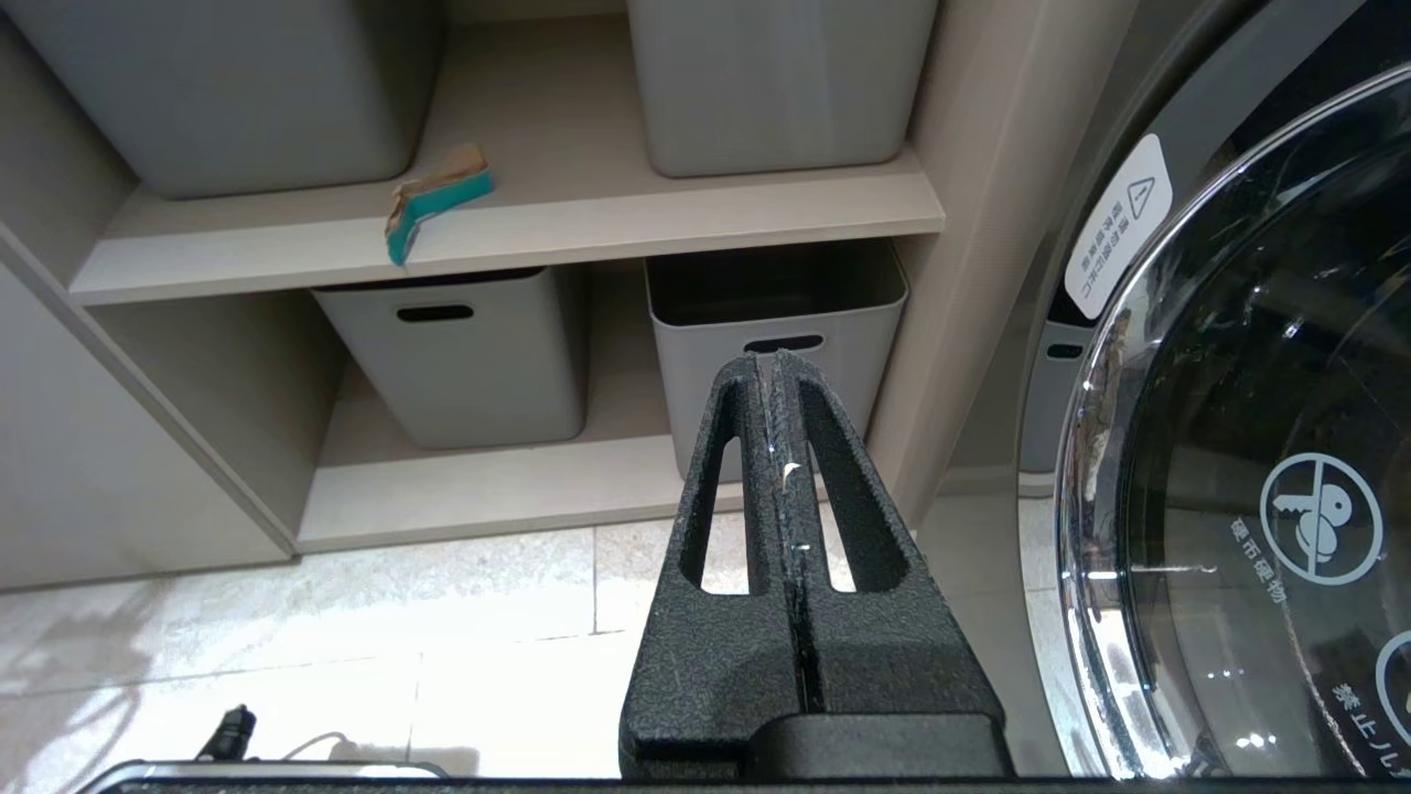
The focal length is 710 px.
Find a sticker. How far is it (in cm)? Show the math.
Position in the image: (1133, 205)
Opposite edges: (1071, 297), (1163, 161)
Size in the image = sqrt((1163 - 1071)^2 + (297 - 161)^2) = 164 px
True size ≈ 8.4 cm
Distance from the camera = focal length * true size / size in the image = 710 * 8.4 / 164 = 36.4 cm
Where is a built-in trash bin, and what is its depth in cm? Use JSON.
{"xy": [835, 285], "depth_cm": 91.1}
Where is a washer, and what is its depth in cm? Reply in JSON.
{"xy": [1217, 420], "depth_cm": 32.7}
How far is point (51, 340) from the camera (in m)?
0.57
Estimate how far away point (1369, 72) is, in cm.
23.5
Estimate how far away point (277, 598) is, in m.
0.86
